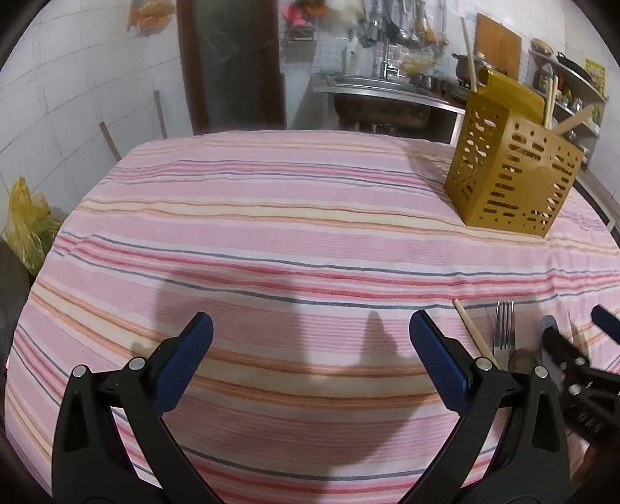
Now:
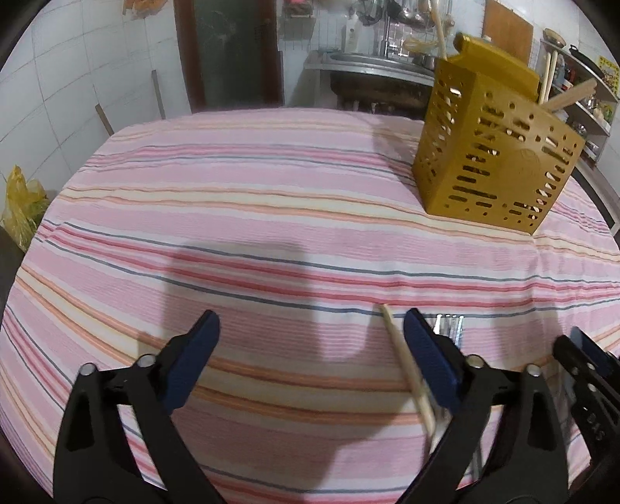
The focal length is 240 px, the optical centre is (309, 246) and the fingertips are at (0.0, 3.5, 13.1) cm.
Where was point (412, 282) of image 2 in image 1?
[470, 280]
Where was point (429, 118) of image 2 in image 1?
[462, 143]
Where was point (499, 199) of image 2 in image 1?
[520, 209]
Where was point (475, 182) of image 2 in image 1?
[503, 196]
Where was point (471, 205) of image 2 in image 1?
[499, 216]
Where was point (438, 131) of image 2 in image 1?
[472, 155]
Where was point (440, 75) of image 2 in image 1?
[472, 106]
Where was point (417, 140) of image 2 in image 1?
[447, 161]
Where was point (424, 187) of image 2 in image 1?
[461, 202]
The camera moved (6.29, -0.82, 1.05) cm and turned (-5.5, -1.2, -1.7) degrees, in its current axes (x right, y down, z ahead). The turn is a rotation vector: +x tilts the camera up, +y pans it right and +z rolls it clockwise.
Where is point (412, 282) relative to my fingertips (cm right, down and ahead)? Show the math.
Same point in image 1: (470, 280)
Lens distortion: too large to triangulate
Depth by eye ≈ 14.9 cm
Right of the camera ≈ 6.9 cm
Down from the camera ≈ 2.4 cm
Offset = (right, down, depth) − fingertips = (6.9, 2.4, 14.9) − (0.0, 3.5, 13.1) = (6.9, -1.1, 1.8) cm
Between the fingers? no
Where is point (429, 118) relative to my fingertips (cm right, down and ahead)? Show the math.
Same point in image 1: (462, 143)
Lens distortion: too large to triangulate
Depth by eye ≈ 18.0 cm
Right of the camera ≈ 11.2 cm
Down from the camera ≈ -12.0 cm
Offset = (right, down, depth) − fingertips = (11.2, -12.0, 18.0) − (0.0, 3.5, 13.1) = (11.2, -15.5, 4.9) cm
Between the fingers? no
